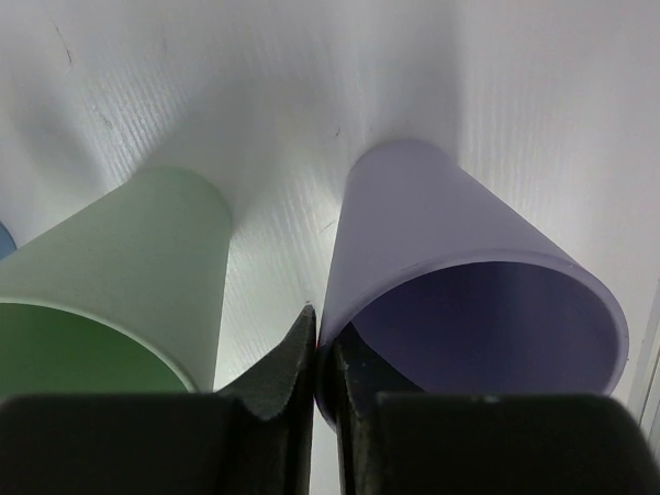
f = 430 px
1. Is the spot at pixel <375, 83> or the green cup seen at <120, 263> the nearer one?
The green cup seen at <120, 263>, it seems.
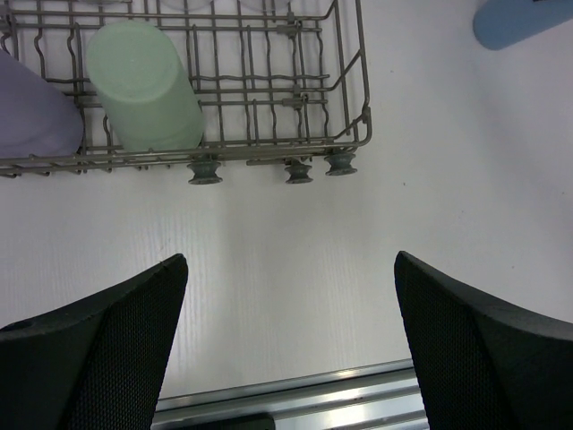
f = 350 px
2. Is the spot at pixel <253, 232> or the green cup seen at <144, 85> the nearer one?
The green cup seen at <144, 85>, it seems.
